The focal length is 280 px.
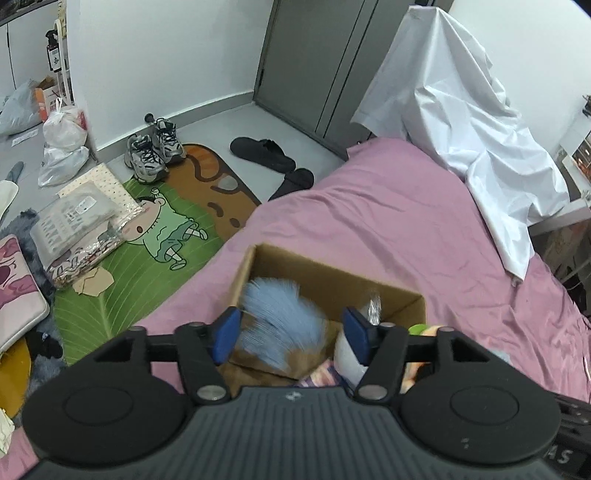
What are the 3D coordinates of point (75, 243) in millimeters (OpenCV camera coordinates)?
(-653, -8, 638)

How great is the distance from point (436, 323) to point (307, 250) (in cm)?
18.7

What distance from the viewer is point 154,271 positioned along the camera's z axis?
2.368 ft

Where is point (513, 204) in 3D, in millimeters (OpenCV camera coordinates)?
(572, -110, 538)

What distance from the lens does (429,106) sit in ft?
1.629

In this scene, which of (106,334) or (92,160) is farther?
(92,160)

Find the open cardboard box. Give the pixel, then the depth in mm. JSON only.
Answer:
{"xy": [399, 295], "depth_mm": 218}

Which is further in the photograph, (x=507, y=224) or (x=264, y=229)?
(x=507, y=224)

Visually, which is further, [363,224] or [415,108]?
[415,108]

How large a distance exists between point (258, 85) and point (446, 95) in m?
1.128

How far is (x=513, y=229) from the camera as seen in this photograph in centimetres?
48.7

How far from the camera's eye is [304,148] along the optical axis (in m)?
1.242

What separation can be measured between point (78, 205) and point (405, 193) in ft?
3.083

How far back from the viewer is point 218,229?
86.0 cm

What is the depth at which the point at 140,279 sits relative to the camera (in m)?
0.696

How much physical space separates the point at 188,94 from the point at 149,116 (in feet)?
0.738

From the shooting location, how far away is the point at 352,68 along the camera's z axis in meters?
0.973

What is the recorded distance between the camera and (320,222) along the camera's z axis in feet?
1.167
